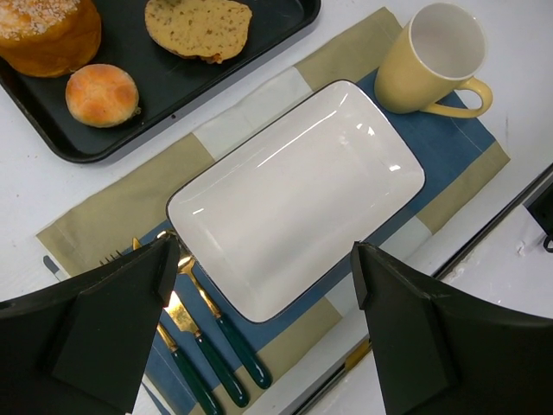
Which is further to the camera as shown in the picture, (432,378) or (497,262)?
(497,262)

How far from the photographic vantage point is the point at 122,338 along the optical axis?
0.103 meters

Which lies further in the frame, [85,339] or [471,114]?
[471,114]

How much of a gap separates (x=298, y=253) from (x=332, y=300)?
0.206ft

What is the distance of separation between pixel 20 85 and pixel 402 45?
38.3 centimetres

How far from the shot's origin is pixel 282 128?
1.167 feet

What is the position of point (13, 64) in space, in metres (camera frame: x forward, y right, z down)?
(0.328, -0.257, -0.143)

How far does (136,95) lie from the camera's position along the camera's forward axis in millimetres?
341

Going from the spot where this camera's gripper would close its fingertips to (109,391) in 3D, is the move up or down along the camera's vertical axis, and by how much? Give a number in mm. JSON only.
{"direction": "down", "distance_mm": 34}

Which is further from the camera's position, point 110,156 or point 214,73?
point 214,73

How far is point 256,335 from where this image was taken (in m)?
0.342

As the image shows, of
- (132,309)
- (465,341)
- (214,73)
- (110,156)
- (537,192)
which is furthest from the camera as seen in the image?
(537,192)

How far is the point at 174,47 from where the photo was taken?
0.355m

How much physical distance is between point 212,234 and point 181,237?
30 millimetres

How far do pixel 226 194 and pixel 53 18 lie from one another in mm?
213

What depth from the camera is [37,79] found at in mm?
350

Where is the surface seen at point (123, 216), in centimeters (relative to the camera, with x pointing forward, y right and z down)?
(33.6, -15.2, 0.6)

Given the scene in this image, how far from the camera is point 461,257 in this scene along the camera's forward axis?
0.388m

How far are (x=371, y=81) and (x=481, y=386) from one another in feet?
1.291

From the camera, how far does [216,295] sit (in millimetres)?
340

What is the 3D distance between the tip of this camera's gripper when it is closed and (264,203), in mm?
199

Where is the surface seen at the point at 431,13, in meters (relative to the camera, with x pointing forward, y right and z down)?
(0.323, 0.149, -0.190)

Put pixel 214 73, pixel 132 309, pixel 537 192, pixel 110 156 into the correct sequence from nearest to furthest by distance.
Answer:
pixel 132 309, pixel 110 156, pixel 214 73, pixel 537 192

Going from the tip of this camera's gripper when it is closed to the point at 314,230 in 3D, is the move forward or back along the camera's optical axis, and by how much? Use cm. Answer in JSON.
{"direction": "forward", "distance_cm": 20.0}

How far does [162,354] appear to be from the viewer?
32.7 cm

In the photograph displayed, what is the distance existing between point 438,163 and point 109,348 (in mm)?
396

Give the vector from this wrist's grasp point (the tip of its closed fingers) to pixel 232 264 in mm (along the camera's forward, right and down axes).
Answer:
(181, -36, 35)
